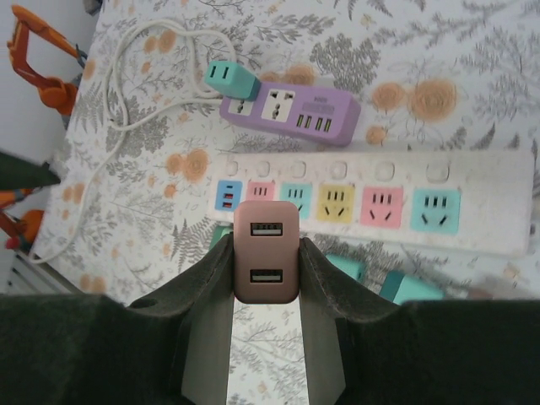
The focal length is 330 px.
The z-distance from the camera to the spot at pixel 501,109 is 10.7 inches.
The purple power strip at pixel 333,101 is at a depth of 12.5 inches.
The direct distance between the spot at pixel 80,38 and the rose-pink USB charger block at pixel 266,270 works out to 30.7 inches.
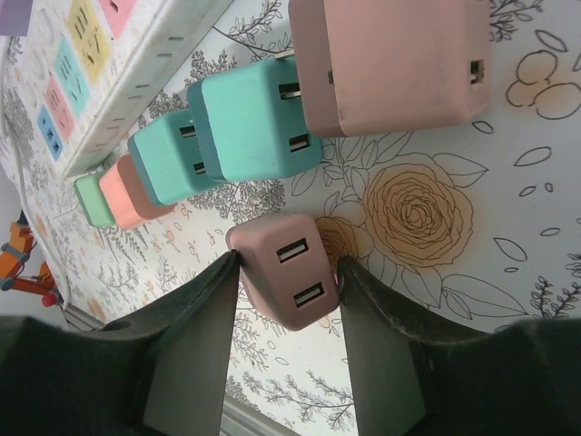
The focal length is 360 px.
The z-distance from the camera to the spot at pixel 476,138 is 4.0 inches.
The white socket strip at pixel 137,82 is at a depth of 6.7 inches.
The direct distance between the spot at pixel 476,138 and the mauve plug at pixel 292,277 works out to 2.9 inches.
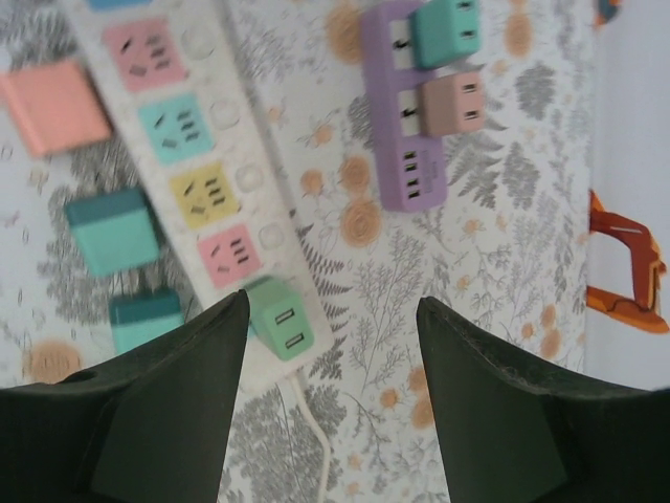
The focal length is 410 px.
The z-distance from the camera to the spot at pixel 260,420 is 13.2 inches.
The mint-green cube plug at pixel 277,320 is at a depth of 9.6 inches.
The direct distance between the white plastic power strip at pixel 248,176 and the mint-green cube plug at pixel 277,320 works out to 3.7 inches.
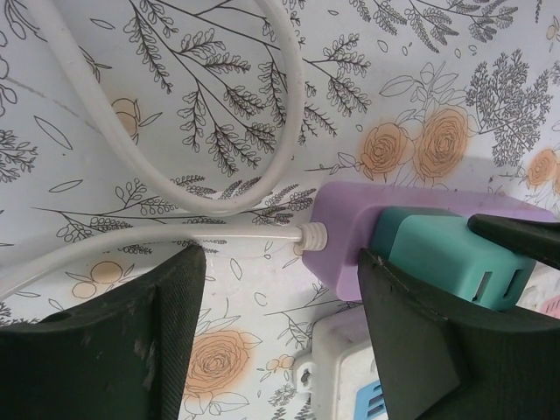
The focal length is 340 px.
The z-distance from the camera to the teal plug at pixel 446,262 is 4.6 inches.
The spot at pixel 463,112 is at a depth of 7.4 inches.
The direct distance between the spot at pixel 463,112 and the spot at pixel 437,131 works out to 0.8 inches.
